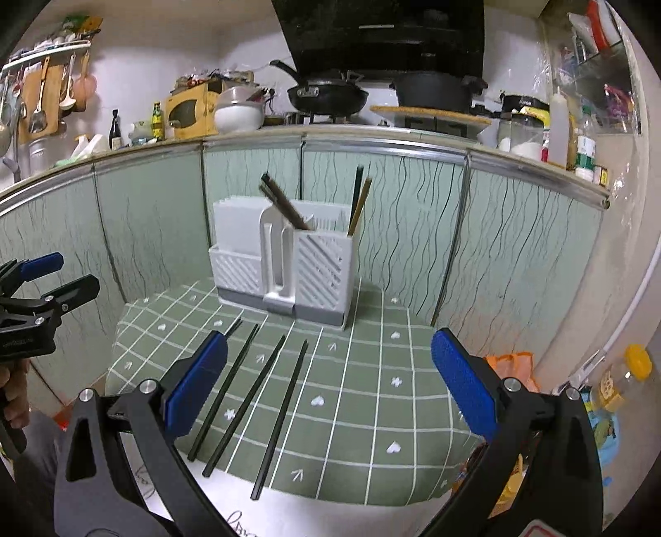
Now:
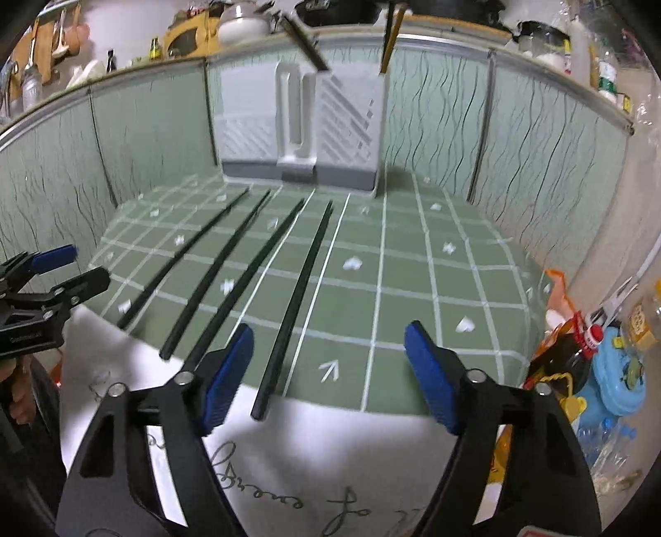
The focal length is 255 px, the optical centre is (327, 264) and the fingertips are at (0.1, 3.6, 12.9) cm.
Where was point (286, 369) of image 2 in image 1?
[271, 472]
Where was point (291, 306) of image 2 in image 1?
[274, 432]
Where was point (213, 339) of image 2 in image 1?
[224, 451]
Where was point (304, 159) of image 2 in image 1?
[285, 298]
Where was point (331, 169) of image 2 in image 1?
[307, 308]
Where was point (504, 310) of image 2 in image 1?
[431, 434]
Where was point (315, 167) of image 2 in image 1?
[294, 306]
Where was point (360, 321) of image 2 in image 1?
[319, 445]
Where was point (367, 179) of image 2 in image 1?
[336, 318]
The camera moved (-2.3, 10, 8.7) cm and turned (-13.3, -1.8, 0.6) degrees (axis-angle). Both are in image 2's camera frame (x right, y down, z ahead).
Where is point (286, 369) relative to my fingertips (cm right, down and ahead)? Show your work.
Match in image 1: (271, 472)
Lens distortion: too large to triangulate
Depth by eye ≈ 15.1 cm
Right of the camera ≈ -2.6 cm
Down from the camera ≈ 6.7 cm
Offset = (right, down, depth) - fingertips = (-2.6, 6.7, 15.1) - (0.1, 3.6, 12.9) = (-2.7, 3.1, 2.2) cm
If I closed now, would that point be between the fingertips? no
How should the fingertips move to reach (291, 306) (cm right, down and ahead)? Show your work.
Match in image 1: (274, 432)
Lens distortion: too large to triangulate
Depth by eye ≈ 18.9 cm
Right of the camera ≈ -2.8 cm
Down from the camera ≈ 3.2 cm
Offset = (right, down, depth) - fingertips = (-2.8, 3.2, 18.9) - (0.1, 3.6, 12.9) = (-2.9, -0.4, 6.0) cm
If I closed now, would that point be between the fingertips? no
